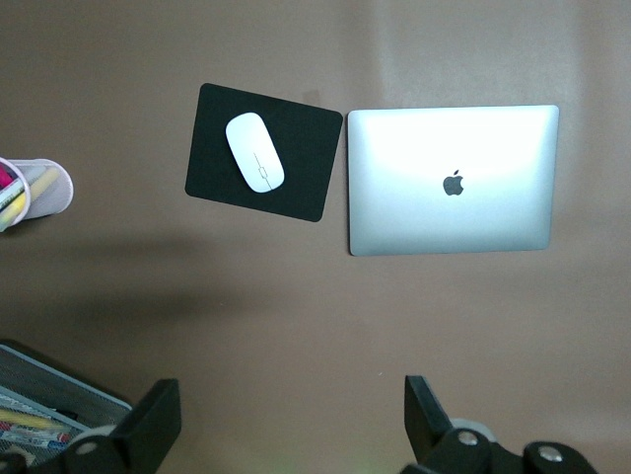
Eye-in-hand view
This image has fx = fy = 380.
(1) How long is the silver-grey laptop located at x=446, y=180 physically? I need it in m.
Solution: ~0.300 m
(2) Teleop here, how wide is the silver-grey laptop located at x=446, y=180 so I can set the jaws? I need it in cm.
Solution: ~20.7 cm
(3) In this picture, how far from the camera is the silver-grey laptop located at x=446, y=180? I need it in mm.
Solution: ~554 mm
